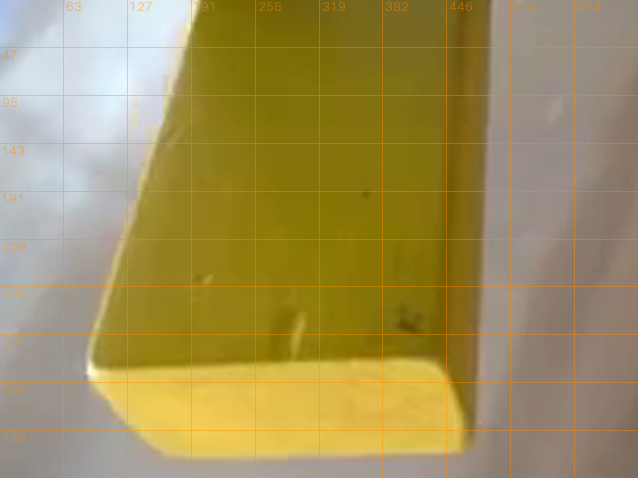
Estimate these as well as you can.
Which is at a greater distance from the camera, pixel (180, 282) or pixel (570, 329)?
pixel (570, 329)

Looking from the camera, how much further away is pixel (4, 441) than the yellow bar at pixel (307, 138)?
about 5.5in

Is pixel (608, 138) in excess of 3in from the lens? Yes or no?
yes

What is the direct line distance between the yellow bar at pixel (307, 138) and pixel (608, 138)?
about 3.4in

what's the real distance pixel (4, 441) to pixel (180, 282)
about 6.2in

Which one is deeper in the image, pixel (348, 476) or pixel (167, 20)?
pixel (167, 20)

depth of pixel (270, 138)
about 3.1in

